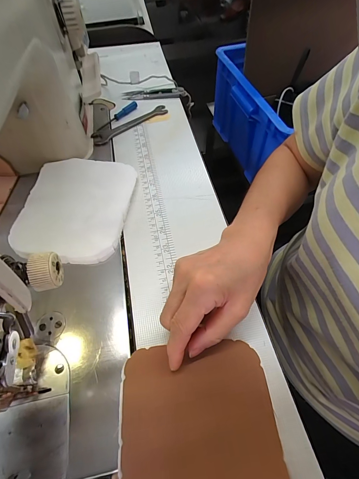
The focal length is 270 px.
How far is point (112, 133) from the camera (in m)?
0.410
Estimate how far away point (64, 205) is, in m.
0.305
